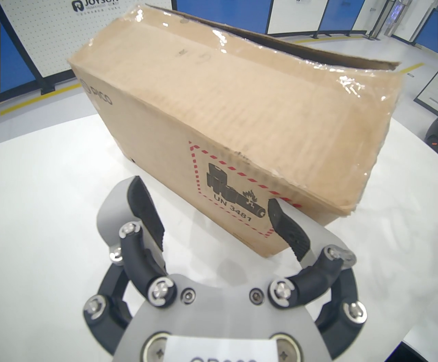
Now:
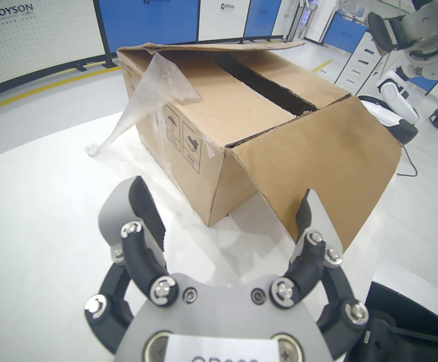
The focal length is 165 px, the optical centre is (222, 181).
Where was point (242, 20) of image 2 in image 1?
[319, 12]
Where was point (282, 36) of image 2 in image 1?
[365, 31]
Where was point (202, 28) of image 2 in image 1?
[273, 21]
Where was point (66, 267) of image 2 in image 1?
[74, 232]
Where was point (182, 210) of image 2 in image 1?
[184, 206]
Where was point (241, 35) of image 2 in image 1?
[315, 29]
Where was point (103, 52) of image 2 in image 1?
hidden
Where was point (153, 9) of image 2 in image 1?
[226, 3]
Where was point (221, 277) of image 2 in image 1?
hidden
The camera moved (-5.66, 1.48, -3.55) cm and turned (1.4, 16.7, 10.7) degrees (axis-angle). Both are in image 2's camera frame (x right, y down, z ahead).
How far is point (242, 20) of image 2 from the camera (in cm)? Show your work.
Match in image 1: (319, 12)
Lens distortion: too large to triangulate
Depth by eye ≈ 294.0 cm
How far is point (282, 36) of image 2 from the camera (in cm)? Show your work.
Match in image 1: (365, 31)
Lens distortion: too large to triangulate
Depth by eye ≈ 437.6 cm
